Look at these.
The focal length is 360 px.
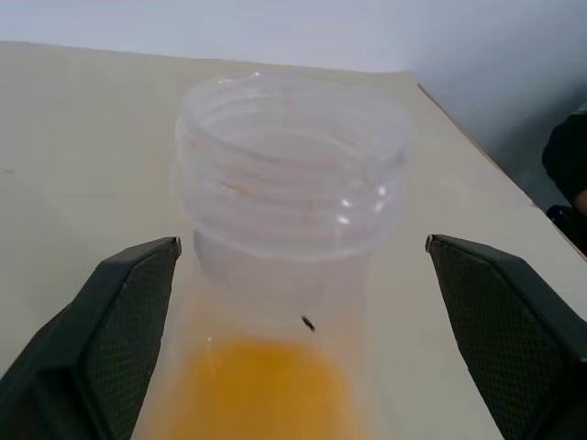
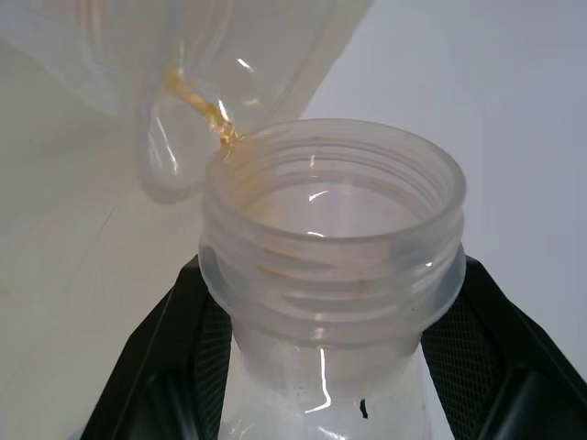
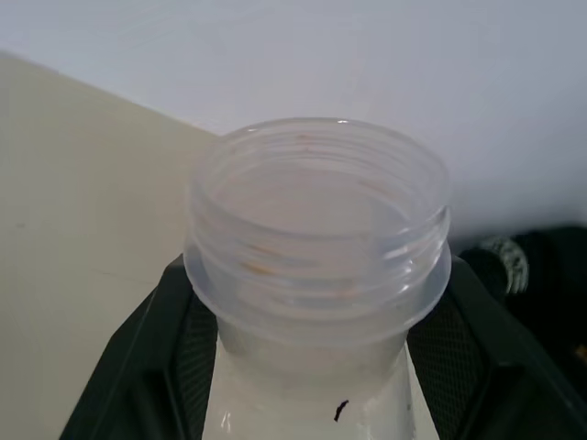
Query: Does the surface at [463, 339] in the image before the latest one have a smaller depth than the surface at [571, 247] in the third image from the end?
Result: yes
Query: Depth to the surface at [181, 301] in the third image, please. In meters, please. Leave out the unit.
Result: 0.065
